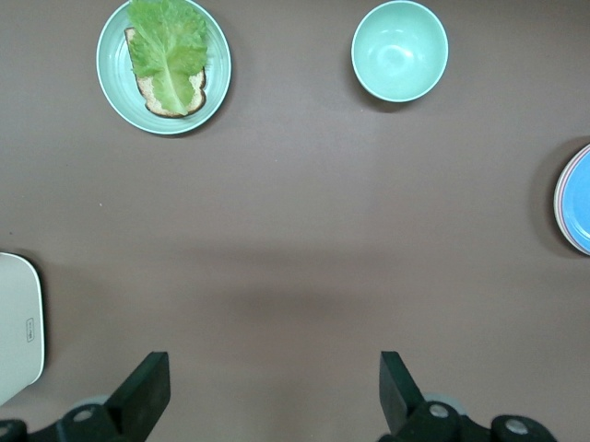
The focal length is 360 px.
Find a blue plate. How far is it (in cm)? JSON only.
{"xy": [576, 180], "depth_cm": 55.0}
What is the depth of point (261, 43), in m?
0.54
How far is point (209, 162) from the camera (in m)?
0.57
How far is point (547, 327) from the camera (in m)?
0.60
